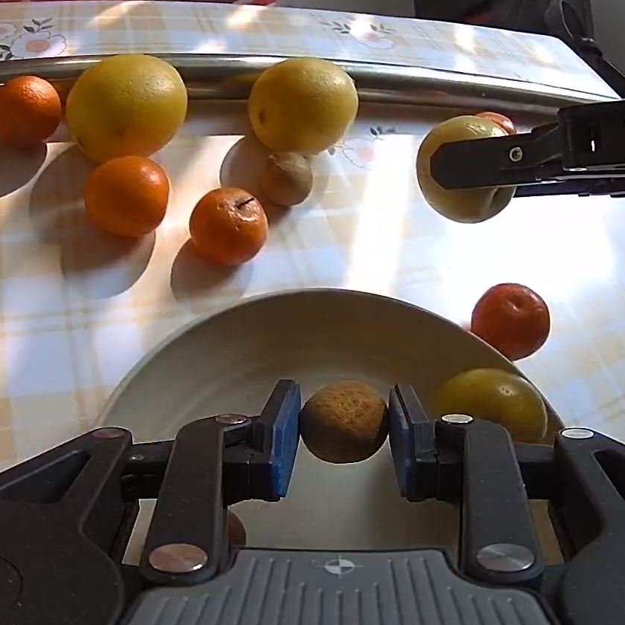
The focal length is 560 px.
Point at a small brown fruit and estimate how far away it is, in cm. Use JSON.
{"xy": [287, 177], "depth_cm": 26.7}
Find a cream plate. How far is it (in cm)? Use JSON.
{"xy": [221, 365], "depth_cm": 20.0}
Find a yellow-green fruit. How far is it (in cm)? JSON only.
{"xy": [126, 107], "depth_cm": 23.0}
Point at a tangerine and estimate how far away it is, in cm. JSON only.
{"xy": [126, 191], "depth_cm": 21.9}
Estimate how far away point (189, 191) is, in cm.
26.8
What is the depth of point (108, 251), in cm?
23.0
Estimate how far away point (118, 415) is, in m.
0.164
